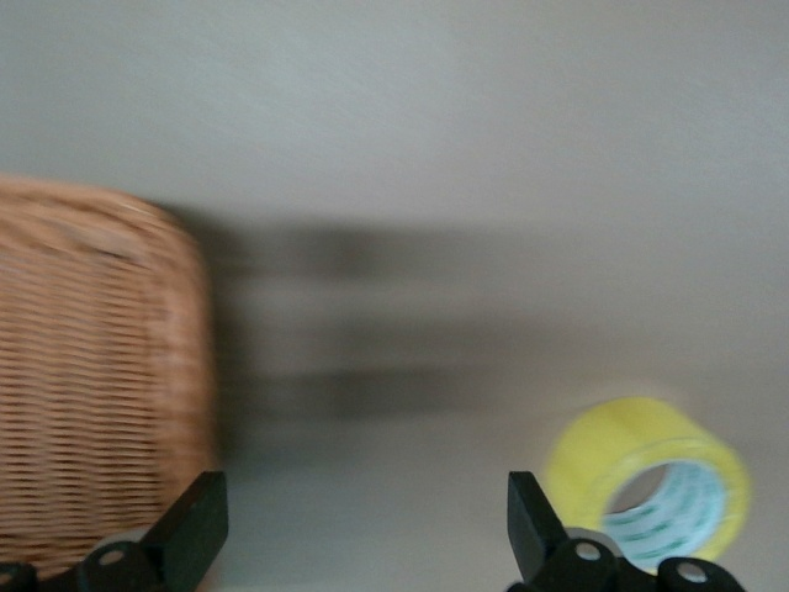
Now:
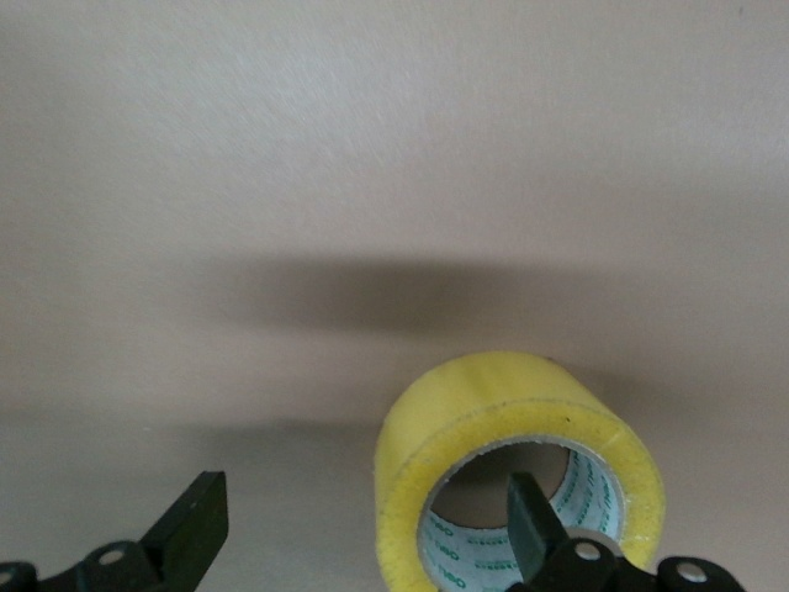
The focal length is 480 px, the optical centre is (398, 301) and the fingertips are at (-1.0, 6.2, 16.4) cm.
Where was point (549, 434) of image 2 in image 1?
[681, 457]
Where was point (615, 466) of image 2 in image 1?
[720, 473]
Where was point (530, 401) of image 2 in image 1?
[672, 439]
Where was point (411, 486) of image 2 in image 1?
[602, 496]
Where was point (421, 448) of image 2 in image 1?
[607, 472]
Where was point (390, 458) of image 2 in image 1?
[574, 477]
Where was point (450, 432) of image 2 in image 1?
[626, 461]
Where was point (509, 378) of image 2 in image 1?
[650, 422]
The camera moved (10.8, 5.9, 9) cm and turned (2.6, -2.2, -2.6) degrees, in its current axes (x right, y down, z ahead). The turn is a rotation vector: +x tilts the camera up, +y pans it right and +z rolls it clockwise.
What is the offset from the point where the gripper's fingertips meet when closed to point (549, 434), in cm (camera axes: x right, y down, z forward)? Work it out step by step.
In image 1: (681, 457)
Lens distortion: small
Without the rotation = (681, 457) rotated by (-2.6, 2.2, 2.6) degrees = (703, 499)
Shift in x = 703 - 549 = 154 px
Pixels from centre = 703 - 398 = 305 px
Depth = (focal length × move right - pixels from centre × move ahead) / shift = (480 × 10.8 - 305 × 9) / 154 = (5184 - 2745) / 154 = 2439 / 154 = 15.8 cm
Right of the camera = (x - centre x) × depth / focal length = (549 - 398) × 15.8 / 480 = 5.0 cm
Down from the camera = (y - centre y) × depth / focal length = (434 - 301) × 15.8 / 480 = 4.4 cm
Offset = (right, down, depth) - fingertips = (5.0, 4.4, 15.8) - (-1.0, 6.2, 16.4) = (6.0, -1.8, -0.6) cm
Would closing now pinch that exact spot? no
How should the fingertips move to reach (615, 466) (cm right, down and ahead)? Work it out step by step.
In image 1: (720, 473)
Lens distortion: small
Without the rotation = (720, 473) rotated by (-2.6, 2.2, 2.6) degrees = (745, 519)
Shift in x = 745 - 615 = 130 px
Pixels from centre = 745 - 398 = 347 px
Depth = (focal length × move right - pixels from centre × move ahead) / shift = (480 × 10.8 - 347 × 9) / 130 = (5184 - 3123) / 130 = 2061 / 130 = 15.9 cm
Right of the camera = (x - centre x) × depth / focal length = (615 - 398) × 15.9 / 480 = 7.2 cm
Down from the camera = (y - centre y) × depth / focal length = (466 - 301) × 15.9 / 480 = 5.5 cm
Offset = (right, down, depth) - fingertips = (7.2, 5.5, 15.9) - (-1.0, 6.2, 16.4) = (8.2, -0.7, -0.5) cm
Would closing now pinch that exact spot? no
